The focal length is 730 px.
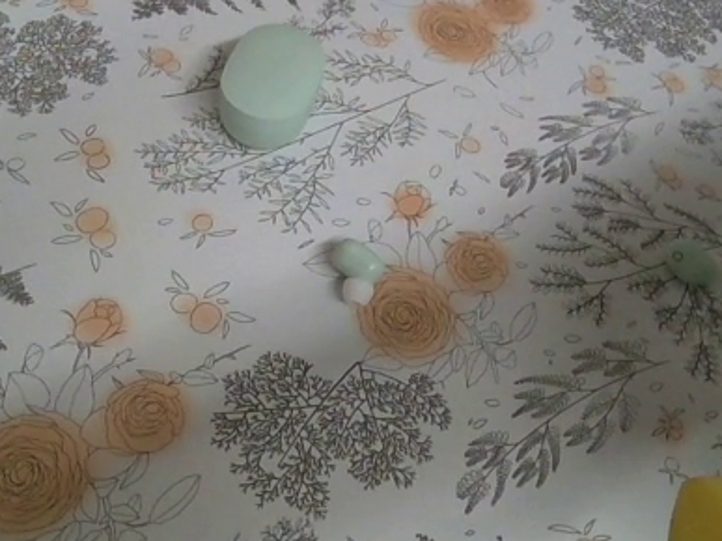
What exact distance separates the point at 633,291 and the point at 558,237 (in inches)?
1.51

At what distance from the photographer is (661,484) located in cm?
27.7

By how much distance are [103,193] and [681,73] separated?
312 mm

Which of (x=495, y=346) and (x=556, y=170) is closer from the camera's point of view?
(x=495, y=346)

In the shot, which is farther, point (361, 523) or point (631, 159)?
point (631, 159)

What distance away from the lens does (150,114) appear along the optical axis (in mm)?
313

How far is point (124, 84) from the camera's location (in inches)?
12.52

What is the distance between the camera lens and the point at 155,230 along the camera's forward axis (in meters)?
0.284

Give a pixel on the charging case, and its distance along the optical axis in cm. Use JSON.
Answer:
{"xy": [269, 84], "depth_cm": 30.3}

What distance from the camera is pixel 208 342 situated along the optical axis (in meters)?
0.265

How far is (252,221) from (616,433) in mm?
164

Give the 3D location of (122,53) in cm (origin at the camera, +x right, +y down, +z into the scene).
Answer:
(-11.1, -10.1, 32.8)

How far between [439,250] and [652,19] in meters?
0.223

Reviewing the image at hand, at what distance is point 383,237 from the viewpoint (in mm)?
306

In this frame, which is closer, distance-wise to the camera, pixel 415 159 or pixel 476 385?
pixel 476 385

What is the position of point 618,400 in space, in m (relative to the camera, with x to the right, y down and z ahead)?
(0.100, 0.050, 0.291)

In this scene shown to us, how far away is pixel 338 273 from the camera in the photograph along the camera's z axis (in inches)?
11.52

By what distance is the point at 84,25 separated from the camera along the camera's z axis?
0.331 m
